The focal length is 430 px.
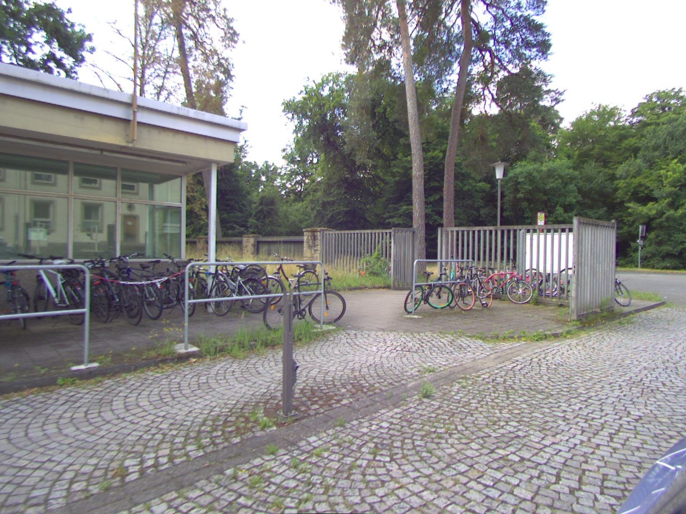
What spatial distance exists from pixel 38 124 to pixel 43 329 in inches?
119

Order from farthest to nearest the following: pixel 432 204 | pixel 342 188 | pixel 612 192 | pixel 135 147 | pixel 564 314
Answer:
pixel 612 192 → pixel 342 188 → pixel 432 204 → pixel 564 314 → pixel 135 147

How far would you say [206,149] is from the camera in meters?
8.22

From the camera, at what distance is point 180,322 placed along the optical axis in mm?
7236

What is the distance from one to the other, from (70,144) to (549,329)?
9040mm

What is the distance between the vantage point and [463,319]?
28.6ft

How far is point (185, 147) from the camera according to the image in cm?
790

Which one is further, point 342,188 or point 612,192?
point 612,192

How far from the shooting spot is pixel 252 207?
4829 centimetres

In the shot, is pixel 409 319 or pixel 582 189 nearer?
pixel 409 319

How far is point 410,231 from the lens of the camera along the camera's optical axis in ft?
50.7

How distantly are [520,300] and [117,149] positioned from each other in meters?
10.8

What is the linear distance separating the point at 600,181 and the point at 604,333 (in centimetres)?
4619

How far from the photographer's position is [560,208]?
43639 millimetres

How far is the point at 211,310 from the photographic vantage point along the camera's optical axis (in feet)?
28.3

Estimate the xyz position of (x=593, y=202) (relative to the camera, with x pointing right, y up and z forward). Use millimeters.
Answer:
(28519, 5977, 49587)

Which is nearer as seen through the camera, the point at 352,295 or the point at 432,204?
the point at 352,295

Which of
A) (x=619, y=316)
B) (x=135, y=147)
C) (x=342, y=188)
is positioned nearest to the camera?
(x=135, y=147)

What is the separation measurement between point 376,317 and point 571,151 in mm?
51665

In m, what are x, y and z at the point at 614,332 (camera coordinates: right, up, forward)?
(5.26, -1.41, 8.47)

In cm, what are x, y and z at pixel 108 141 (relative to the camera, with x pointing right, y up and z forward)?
(-398, 189, 705)

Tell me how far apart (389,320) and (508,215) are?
45970 millimetres

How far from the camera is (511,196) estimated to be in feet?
150
